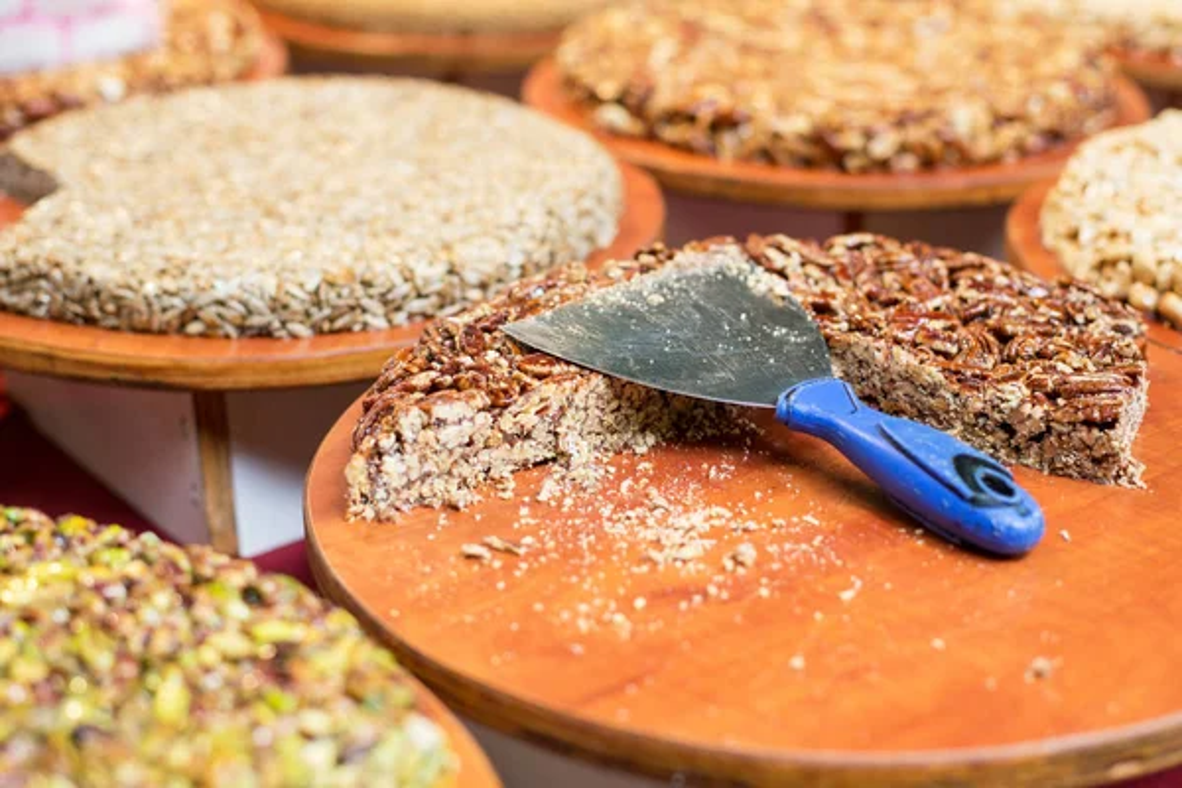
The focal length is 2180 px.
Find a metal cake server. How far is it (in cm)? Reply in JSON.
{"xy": [792, 383], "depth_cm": 93.4}
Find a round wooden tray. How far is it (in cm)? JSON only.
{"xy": [818, 184], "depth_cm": 127.2}
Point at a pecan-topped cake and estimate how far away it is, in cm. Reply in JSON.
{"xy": [867, 324], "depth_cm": 96.9}
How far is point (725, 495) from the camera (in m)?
0.913
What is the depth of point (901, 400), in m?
0.960
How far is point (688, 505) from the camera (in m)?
0.905
